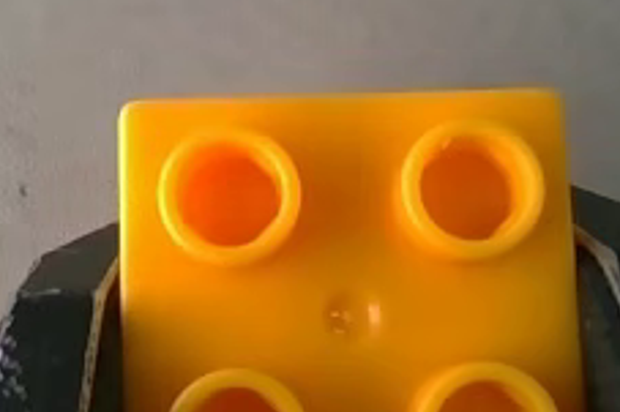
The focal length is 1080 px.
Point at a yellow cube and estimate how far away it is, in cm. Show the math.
Pixel: (356, 383)
Opposite edges: (124, 332), (575, 316)
Span in the image = √((575 − 124)² + (332 − 316)²) = 451 px
Actual span ≈ 3.3 cm
Distance from the camera = focal length × actual span ÷ span in the image = 1080 × 3.3 ÷ 451 = 7.9 cm
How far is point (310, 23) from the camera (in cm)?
13.0
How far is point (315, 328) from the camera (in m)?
0.079
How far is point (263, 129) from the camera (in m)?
0.082
